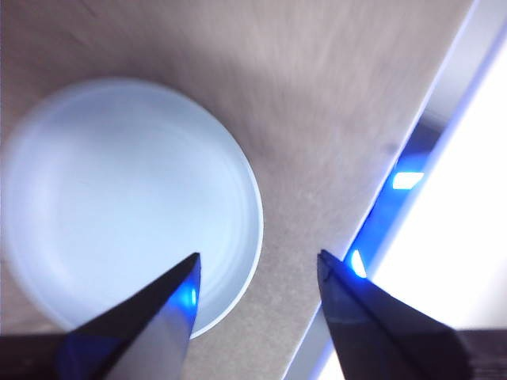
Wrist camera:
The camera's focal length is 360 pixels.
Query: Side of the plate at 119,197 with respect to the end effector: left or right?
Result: left
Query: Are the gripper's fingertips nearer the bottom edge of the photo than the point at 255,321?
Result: no
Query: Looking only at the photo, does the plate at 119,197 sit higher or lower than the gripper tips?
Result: higher
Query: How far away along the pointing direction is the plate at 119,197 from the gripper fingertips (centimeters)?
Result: approx. 16.3 centimeters
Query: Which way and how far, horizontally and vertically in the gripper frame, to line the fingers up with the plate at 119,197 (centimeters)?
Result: left 11.3 centimeters, down 3.5 centimeters
